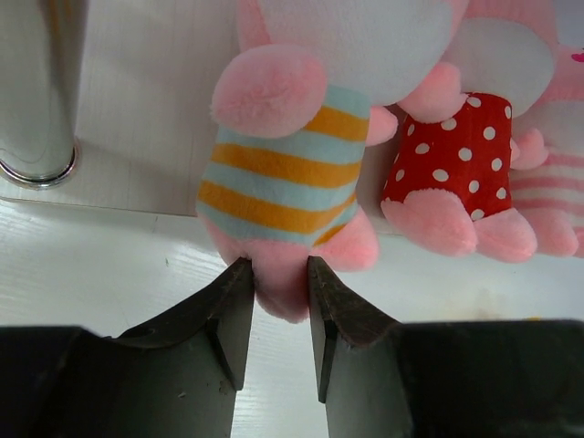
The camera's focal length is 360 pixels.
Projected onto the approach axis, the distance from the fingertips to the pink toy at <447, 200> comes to 5 cm.
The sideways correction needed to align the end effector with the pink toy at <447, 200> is 9 cm to the right.
